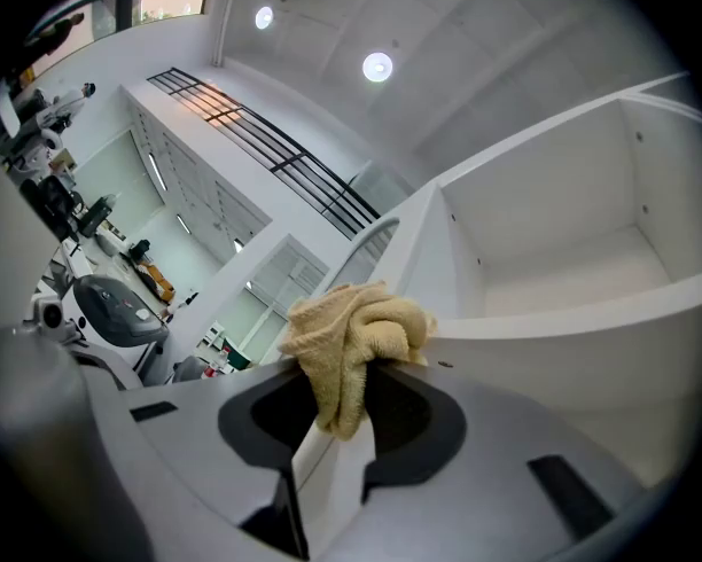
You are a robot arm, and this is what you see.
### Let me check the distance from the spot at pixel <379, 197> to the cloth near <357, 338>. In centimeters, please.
368.2

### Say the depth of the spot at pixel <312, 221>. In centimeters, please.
178.5

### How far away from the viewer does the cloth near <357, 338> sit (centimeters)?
8.9

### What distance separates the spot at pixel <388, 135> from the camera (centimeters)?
244.8

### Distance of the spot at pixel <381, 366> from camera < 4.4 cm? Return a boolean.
false

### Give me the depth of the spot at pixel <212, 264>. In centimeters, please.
462.7

